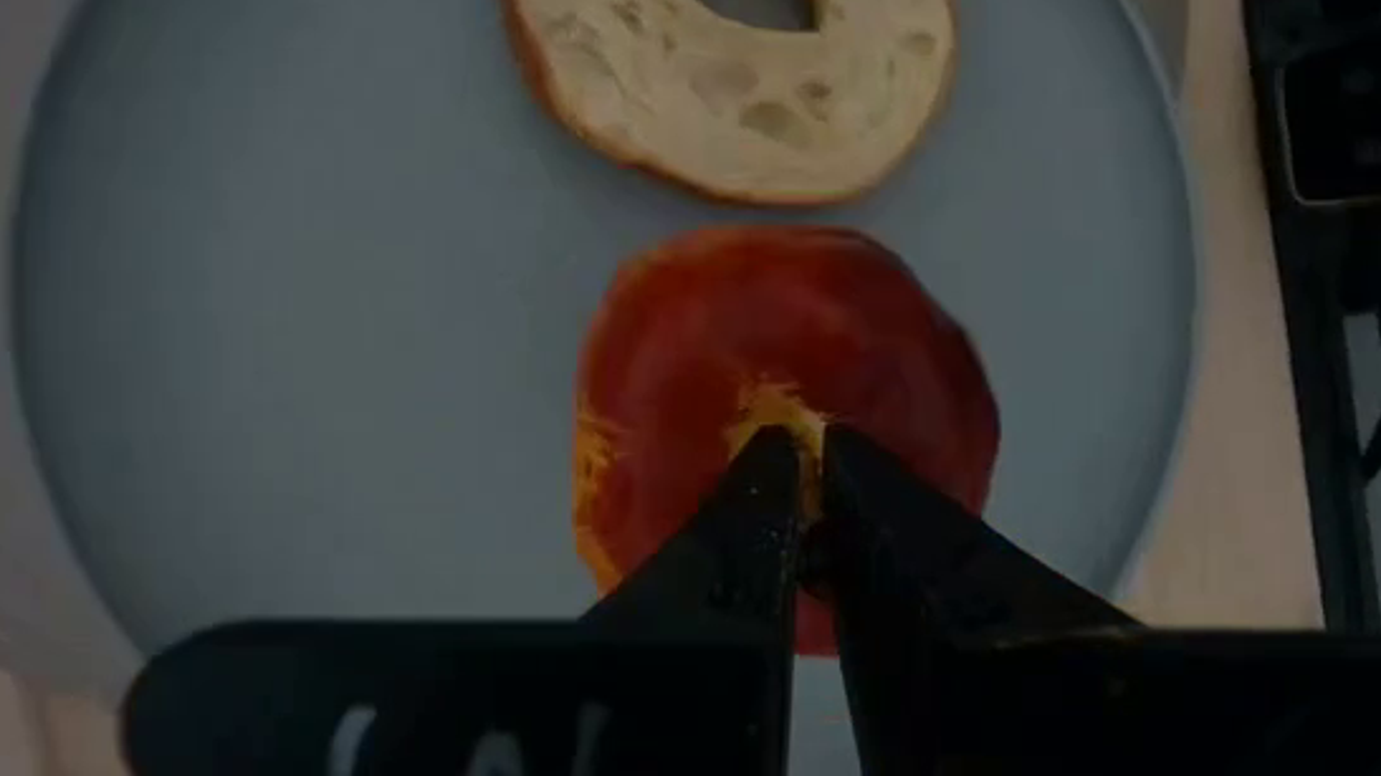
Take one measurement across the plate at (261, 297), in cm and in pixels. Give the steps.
True size ≈ 27.5 cm
Edges: (15, 268), (1187, 194)
Size in the image = √((1187 - 15)² + (268 - 194)²) = 1174 px
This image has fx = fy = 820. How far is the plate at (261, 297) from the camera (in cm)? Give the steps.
Distance = focal length · true size / size in the image = 820 · 27.5 / 1174 = 19.2 cm
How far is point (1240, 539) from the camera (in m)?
0.247
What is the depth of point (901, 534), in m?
0.074
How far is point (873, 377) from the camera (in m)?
0.121
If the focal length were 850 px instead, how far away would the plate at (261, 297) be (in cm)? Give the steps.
Distance = focal length · true size / size in the image = 850 · 27.5 / 1174 = 19.9 cm
